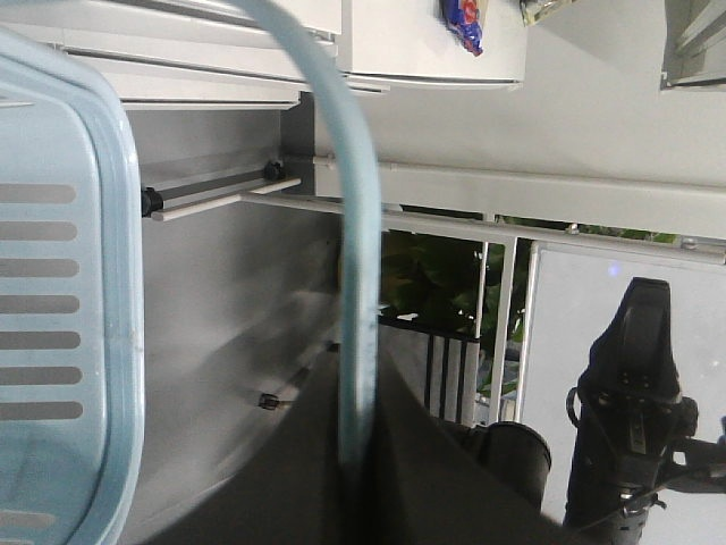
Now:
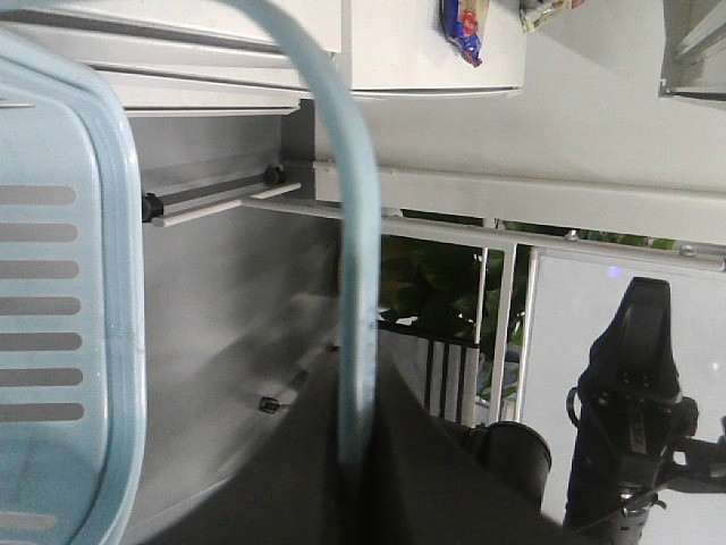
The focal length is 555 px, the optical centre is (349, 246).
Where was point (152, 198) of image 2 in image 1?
[151, 192]
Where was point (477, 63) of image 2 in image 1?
[477, 52]
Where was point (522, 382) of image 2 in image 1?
[522, 381]
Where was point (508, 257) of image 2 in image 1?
[509, 251]
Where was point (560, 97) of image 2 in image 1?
[561, 91]
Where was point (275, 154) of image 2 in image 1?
[274, 150]
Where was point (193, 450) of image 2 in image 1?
[192, 446]
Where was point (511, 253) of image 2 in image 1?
[511, 248]
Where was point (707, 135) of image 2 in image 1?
[708, 129]
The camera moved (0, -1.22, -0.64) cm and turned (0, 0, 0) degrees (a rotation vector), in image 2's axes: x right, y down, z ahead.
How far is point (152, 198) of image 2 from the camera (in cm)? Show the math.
Match in image 1: (151, 192)
Lens distortion: small
Without the rotation = (151, 192) rotated by (0, 0, 0) degrees = (151, 192)
Shift in y = 192 - 198 = -6 px, too small to triangulate
Estimated depth ≈ 118.3 cm
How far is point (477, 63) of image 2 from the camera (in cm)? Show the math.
Match in image 1: (477, 52)
Lens distortion: small
Without the rotation = (477, 52) rotated by (0, 0, 0) degrees = (477, 52)
Shift in y = 52 - 63 = -11 px
Pixels from centre = 52 - 246 = -194 px
Depth = (focal length × move down - pixels from centre × move ahead) / shift = (555 × (-1.22) - (-194) × (-0.64)) / (-11) = (-677.1 - 124.16) / (-11) = -801.26 / (-11) = 72.8 cm
